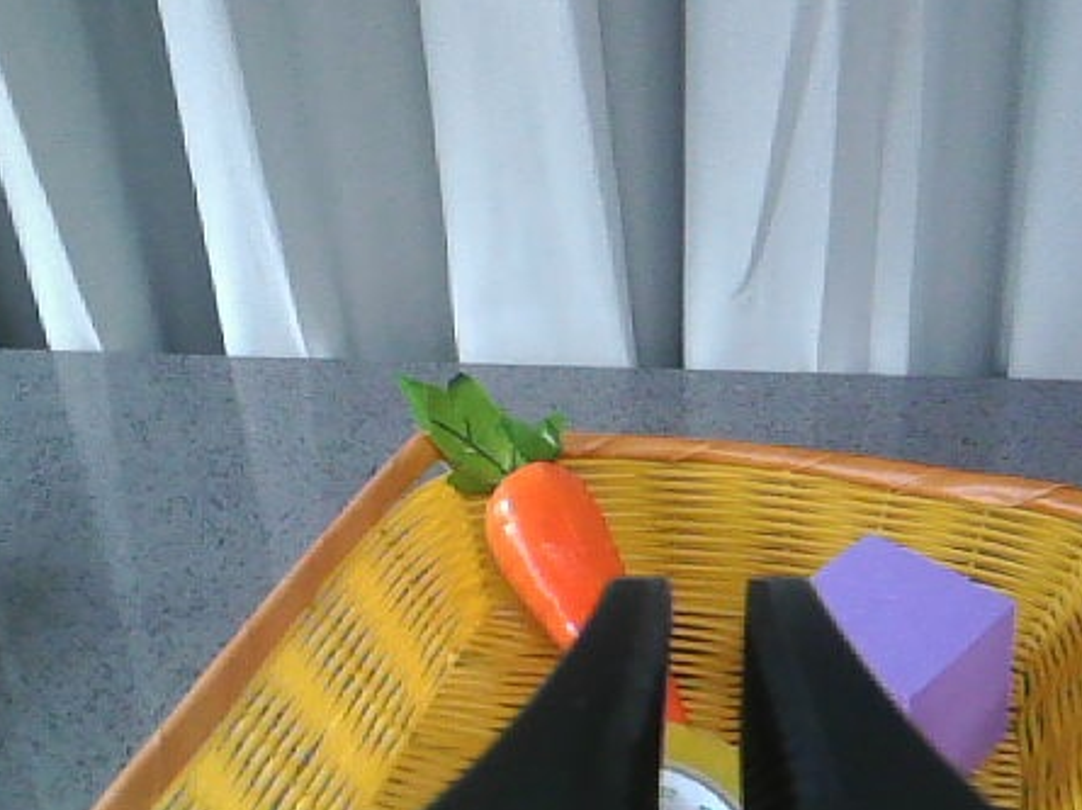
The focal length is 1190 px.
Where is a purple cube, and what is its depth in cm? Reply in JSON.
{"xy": [932, 631], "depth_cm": 38.1}
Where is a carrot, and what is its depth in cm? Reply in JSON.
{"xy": [548, 533], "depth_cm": 44.0}
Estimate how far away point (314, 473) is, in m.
0.595
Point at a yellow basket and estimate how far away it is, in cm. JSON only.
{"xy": [390, 655], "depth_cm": 41.7}
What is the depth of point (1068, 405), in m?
0.645
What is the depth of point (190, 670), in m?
0.472
